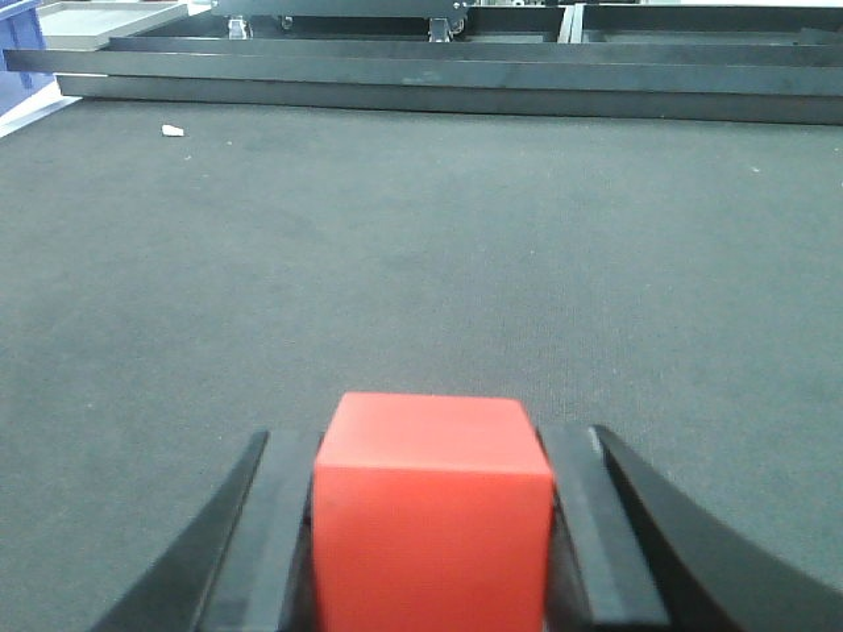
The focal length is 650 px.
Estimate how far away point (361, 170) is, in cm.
84.1
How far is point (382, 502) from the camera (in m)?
0.09
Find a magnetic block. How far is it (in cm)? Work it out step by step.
Pixel: (435, 486)
Endpoints: (312, 512), (551, 512)
Size in pixels = 551 - 312 = 239 px
Physical size ≈ 3.4 cm
Depth = focal length × physical size / size in pixels = 650 × 3.4 / 239 = 9.2 cm
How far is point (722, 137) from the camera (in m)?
0.88
